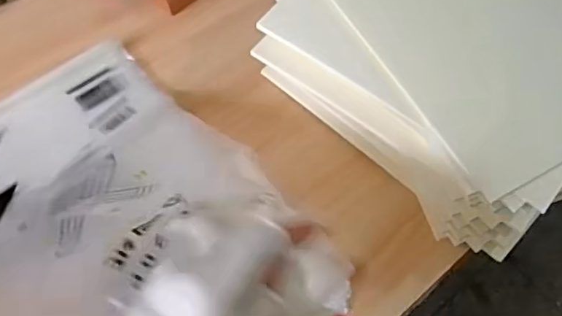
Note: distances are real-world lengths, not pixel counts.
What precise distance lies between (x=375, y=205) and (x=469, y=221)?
0.11 m

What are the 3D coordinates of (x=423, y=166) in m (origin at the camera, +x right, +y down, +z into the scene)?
(0.148, 0.008, 0.566)

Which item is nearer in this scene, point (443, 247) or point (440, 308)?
point (443, 247)

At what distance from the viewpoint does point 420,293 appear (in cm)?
59.6

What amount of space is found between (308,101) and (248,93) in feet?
0.27

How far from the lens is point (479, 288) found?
4.457 ft

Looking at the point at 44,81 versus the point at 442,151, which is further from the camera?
the point at 44,81

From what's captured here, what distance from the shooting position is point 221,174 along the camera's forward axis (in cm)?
54.6

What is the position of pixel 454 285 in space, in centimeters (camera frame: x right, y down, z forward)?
(43.2, 31.5, 136.0)

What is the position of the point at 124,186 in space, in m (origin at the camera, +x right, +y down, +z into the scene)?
(-0.149, 0.027, 0.584)

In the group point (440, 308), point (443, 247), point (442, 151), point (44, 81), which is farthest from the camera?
point (440, 308)

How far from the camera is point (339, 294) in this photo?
0.58m

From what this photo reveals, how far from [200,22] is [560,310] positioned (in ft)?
3.62

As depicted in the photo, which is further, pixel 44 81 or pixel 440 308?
pixel 440 308

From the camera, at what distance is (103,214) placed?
20.47 inches

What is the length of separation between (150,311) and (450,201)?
1.070 ft

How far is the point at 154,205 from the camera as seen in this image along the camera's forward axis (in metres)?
0.50

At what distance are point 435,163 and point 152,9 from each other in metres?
0.45

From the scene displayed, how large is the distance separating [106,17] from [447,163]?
1.667 feet

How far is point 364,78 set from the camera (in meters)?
0.59

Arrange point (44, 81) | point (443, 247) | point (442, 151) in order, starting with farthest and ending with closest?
1. point (44, 81)
2. point (443, 247)
3. point (442, 151)

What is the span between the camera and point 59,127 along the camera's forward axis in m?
0.69

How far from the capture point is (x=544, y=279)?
1.35 meters
